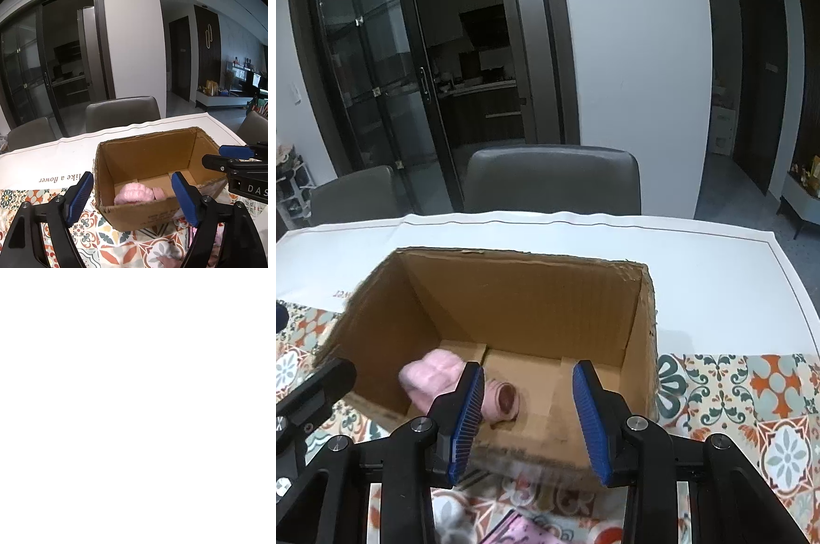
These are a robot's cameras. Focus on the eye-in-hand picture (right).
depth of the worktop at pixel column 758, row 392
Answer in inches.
Seen from the camera, the worktop at pixel column 758, row 392 lies at a depth of 9.7 inches.

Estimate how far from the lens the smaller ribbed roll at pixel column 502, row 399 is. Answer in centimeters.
The distance from the camera to the smaller ribbed roll at pixel column 502, row 399 is 24.5 centimeters.

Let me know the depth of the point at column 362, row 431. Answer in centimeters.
The point at column 362, row 431 has a depth from the camera of 24.6 centimeters.

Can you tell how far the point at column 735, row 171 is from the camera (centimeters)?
The camera is separated from the point at column 735, row 171 by 239.5 centimeters.

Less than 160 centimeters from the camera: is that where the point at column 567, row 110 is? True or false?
true

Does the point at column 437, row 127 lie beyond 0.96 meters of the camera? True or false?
true

